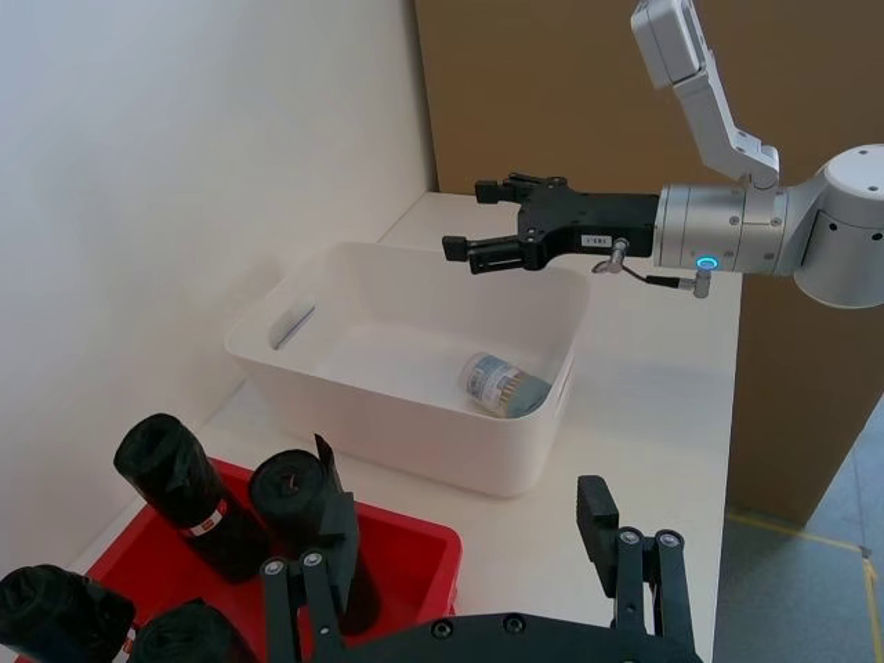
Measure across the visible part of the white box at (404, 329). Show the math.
Actual span ≈ 21.8 cm
Opposite edges: (377, 461), (421, 250)
Span in the image = sqrt((421 - 377)^2 + (461 - 250)^2) = 216 px
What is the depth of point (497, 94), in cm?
81.1
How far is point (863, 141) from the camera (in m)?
0.646
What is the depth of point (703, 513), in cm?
43.2
